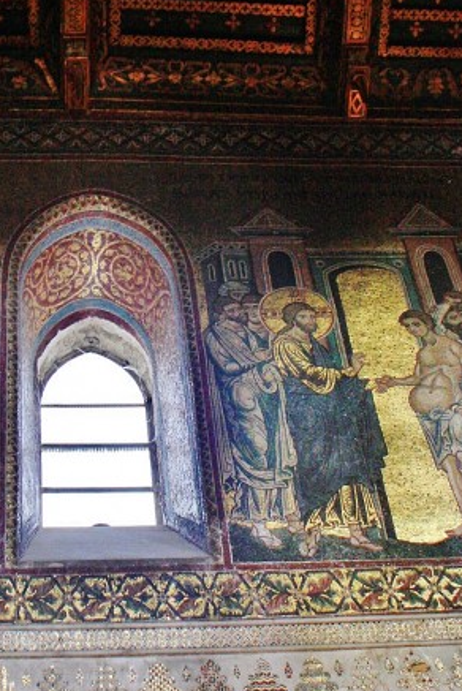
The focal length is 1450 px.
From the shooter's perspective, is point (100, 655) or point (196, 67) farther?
point (196, 67)

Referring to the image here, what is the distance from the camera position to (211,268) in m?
9.04

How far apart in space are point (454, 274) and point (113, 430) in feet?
7.91

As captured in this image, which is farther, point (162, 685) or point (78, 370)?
point (78, 370)

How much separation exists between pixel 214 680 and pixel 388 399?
2168 mm

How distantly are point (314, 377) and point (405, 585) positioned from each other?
1.49 metres

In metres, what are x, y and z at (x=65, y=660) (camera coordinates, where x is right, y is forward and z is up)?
(-0.81, 7.11, -1.53)

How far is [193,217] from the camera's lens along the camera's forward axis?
30.5ft

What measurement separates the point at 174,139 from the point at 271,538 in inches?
126

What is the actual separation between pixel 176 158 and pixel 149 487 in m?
2.45

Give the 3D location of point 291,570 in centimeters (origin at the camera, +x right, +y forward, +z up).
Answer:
(31, 764, -116)

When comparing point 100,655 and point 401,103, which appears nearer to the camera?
point 100,655

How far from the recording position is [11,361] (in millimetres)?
8384

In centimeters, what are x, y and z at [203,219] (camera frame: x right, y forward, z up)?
(-18, 931, 81)

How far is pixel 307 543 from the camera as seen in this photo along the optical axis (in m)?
7.79

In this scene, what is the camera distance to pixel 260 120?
32.8 ft

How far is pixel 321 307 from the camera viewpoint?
899cm

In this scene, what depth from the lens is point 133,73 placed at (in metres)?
10.1

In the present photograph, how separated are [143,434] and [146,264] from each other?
122 cm

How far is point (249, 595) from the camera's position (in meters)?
7.49

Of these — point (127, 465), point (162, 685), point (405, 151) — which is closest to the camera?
point (162, 685)

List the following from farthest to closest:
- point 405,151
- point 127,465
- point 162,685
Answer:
point 405,151 → point 127,465 → point 162,685

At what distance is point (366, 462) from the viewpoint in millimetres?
8203
